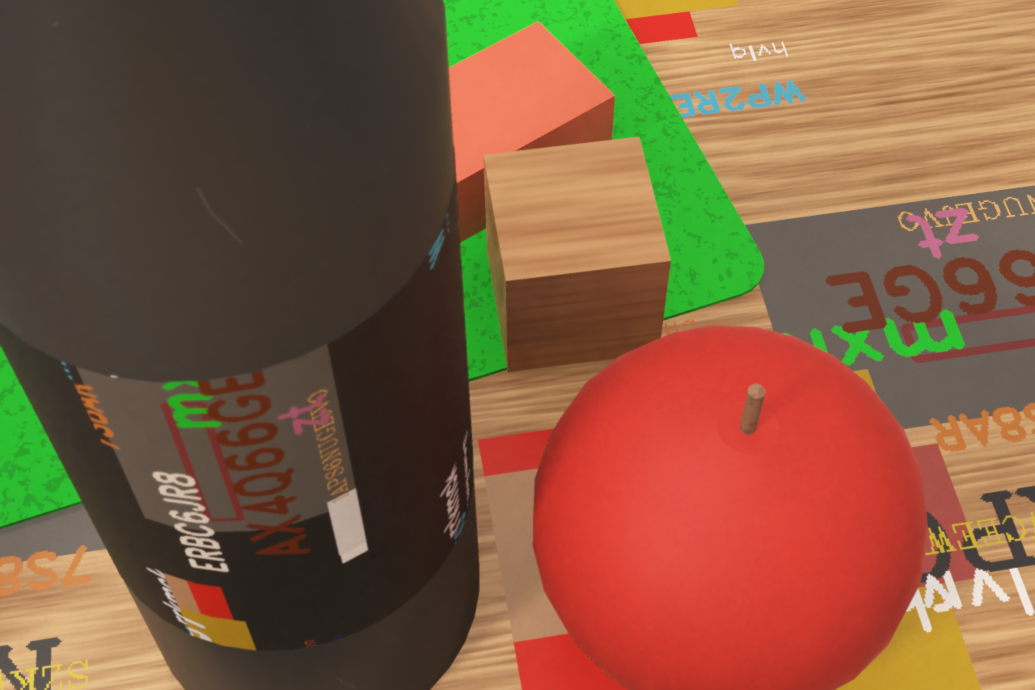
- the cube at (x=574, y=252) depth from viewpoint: 278 millimeters
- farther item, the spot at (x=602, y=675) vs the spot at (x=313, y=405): The spot at (x=602, y=675)
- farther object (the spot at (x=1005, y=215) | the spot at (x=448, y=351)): The spot at (x=1005, y=215)
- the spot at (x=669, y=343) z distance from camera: 242 millimeters
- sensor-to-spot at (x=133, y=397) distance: 167 millimeters
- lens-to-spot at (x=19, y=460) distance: 290 millimeters
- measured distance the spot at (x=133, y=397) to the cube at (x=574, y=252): 125 millimeters
